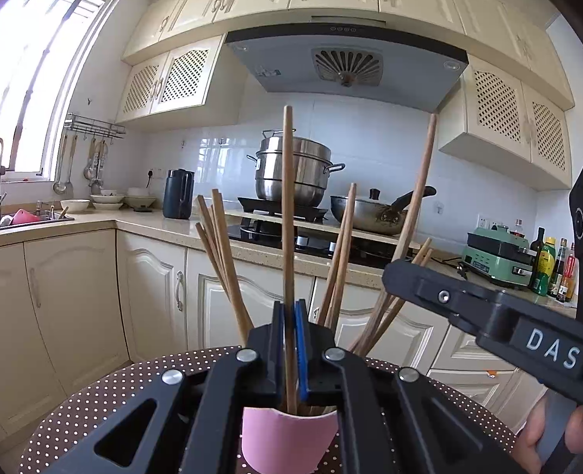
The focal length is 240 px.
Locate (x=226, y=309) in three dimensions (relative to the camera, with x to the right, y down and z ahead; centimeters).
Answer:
(-19.9, 22.1, 68.7)

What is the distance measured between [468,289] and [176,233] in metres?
0.76

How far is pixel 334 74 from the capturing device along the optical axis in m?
0.89

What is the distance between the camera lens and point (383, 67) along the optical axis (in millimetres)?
730

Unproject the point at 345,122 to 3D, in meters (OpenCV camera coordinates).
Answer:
(0.271, -0.576, 1.086)

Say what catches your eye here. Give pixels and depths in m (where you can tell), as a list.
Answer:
- pink cup [288, 442]: 0.116 m
- range hood [346, 62]: 0.766 m
- dotted tablecloth [102, 392]

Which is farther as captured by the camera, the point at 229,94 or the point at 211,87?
the point at 229,94

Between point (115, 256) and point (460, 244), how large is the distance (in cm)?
161.1

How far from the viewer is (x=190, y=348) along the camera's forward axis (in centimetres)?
75.1

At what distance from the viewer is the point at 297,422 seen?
0.11 metres

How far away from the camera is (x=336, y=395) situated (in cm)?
6.3

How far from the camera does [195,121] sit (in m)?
1.17

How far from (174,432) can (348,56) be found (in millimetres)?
1070

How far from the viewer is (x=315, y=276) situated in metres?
0.60

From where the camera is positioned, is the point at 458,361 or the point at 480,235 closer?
the point at 458,361

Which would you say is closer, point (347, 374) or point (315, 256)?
point (347, 374)

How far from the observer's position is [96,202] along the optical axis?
0.99 meters

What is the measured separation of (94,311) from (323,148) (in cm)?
111.2
